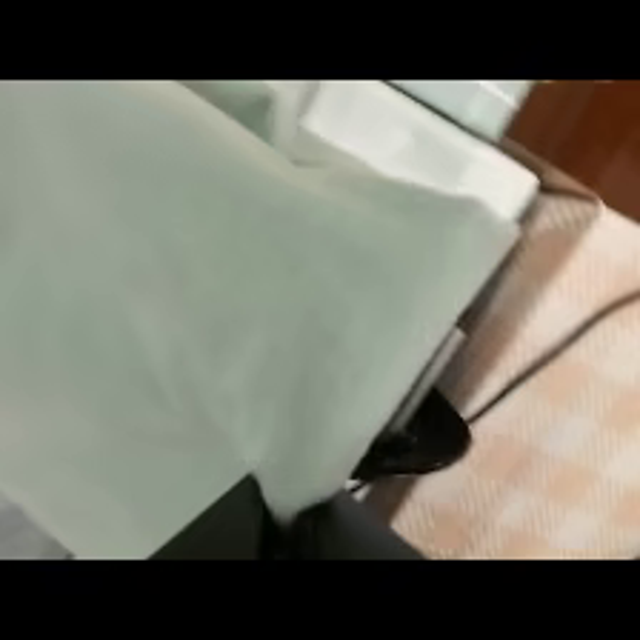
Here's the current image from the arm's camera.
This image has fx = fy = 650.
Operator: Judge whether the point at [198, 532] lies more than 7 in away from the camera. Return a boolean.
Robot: false
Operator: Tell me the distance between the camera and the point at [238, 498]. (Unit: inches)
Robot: 6.4 in
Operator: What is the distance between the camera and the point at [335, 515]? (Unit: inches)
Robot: 6.0 in
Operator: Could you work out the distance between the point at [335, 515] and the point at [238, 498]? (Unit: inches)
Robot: 1.0 in
